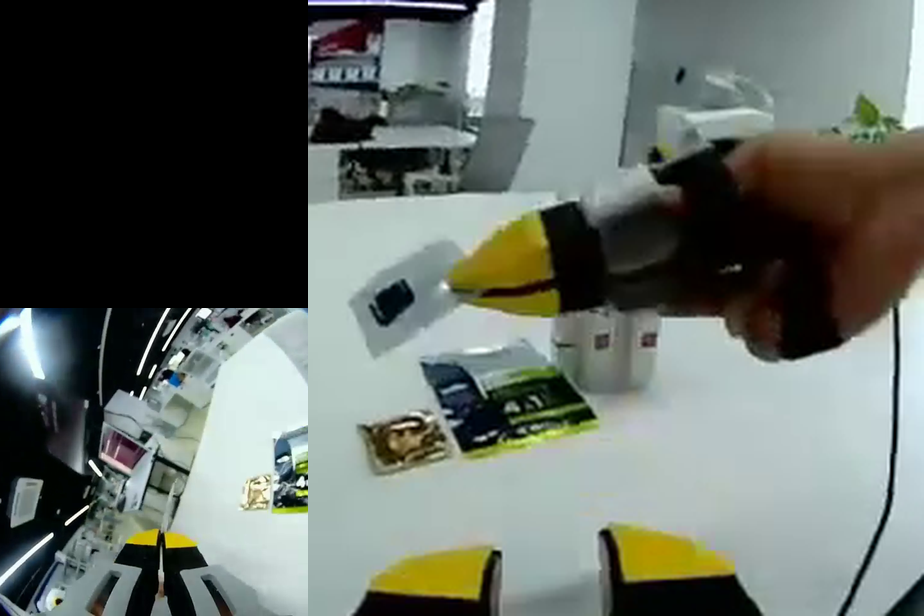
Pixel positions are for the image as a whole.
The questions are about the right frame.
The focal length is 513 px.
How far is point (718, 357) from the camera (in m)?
0.530
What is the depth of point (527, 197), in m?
1.229
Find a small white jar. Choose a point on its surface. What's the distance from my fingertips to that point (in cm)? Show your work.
Where the fingertips would meet: pixel (539, 496), depth ≈ 12.4 cm
Small white jar: pixel (607, 348), depth ≈ 43.7 cm
Ahead = object depth − fingertip depth = 43.7 − 12.4 = 31.3 cm
Right of the fingertips ≈ 5.2 cm
Down from the fingertips ≈ -0.8 cm
Distance = √(ahead² + right² + down²) = √(31.3² + 5.2² + (-0.8)²) = 31.7 cm
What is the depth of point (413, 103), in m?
3.700
